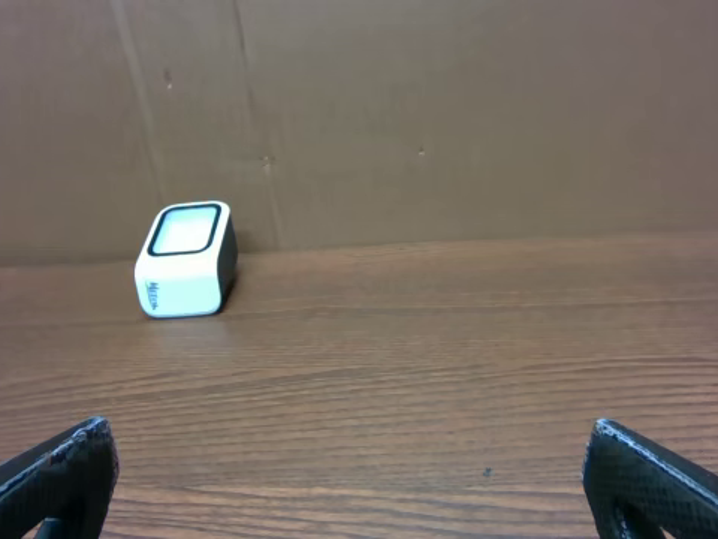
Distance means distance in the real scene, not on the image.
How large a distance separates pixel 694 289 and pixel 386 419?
0.337m

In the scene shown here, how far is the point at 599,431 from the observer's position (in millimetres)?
92

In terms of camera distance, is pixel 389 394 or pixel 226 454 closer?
pixel 226 454

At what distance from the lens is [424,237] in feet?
2.086

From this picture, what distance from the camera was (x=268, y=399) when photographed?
385 mm

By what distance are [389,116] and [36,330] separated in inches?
18.32

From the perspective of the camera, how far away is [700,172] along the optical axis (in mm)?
574

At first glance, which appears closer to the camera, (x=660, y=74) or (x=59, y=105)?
(x=660, y=74)

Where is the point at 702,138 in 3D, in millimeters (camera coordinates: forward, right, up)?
(557, 391, 149)

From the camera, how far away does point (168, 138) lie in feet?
1.993

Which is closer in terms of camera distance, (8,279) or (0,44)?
(0,44)

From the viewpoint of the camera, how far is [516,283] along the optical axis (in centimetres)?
51.1

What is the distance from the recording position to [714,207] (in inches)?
23.24

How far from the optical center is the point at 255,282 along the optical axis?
0.575 m

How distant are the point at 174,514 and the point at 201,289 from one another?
0.815ft

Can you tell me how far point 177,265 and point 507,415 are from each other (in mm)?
346

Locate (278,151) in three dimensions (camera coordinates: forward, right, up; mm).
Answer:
(603, -100, 147)

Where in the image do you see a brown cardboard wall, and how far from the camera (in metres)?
(471,120), 0.569 metres
